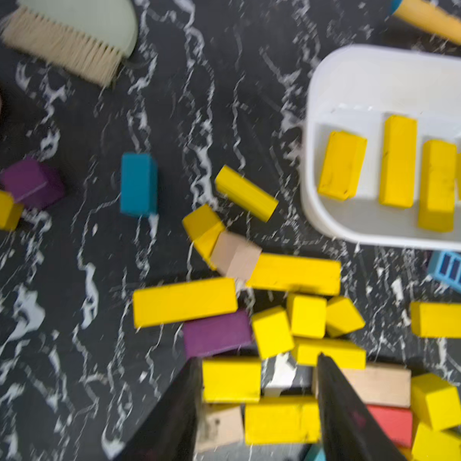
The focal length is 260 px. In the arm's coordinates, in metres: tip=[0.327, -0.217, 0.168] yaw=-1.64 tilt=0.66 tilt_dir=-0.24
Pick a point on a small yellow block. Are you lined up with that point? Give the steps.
Small yellow block: at (344, 151)
Going straight down, the gripper lands at: (241, 314)
Offset right in the picture ≈ 0.096 m
Offset up in the picture ≈ 0.141 m
Picture right, in the arm's axes = (cos(yaw), sin(yaw)) = (cos(-1.64), sin(-1.64)) = (-0.069, -0.998)
Picture up, in the arm's axes = (-sin(yaw), cos(yaw)) = (0.998, -0.069)
Move = offset right × picture right + offset up × picture up = 0.096 × (-0.069, -0.998) + 0.141 × (0.998, -0.069) = (0.134, -0.106) m
Target = tip + move = (0.327, -0.217) + (0.134, -0.106) = (0.461, -0.323) m
Distance to move = √(0.134² + (-0.106)²) = 0.171 m
Lined up (within 0.02 m)? 0.171 ≥ 0.02, so no
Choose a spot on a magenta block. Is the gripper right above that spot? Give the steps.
Magenta block: at (214, 335)
Going straight down, the gripper lands at: (241, 314)
Offset right in the picture ≈ -0.024 m
Offset up in the picture ≈ -0.017 m
Picture right, in the arm's axes = (cos(yaw), sin(yaw)) = (cos(-1.64), sin(-1.64)) = (-0.069, -0.998)
Picture up, in the arm's axes = (-sin(yaw), cos(yaw)) = (0.998, -0.069)
Move = offset right × picture right + offset up × picture up = -0.024 × (-0.069, -0.998) + (-0.017) × (0.998, -0.069) = (-0.015, 0.025) m
Target = tip + move = (0.327, -0.217) + (-0.015, 0.025) = (0.312, -0.192) m
Distance to move = √((-0.015)² + 0.025²) = 0.029 m
Lined up (within 0.02 m)? 0.029 ≥ 0.02, so no
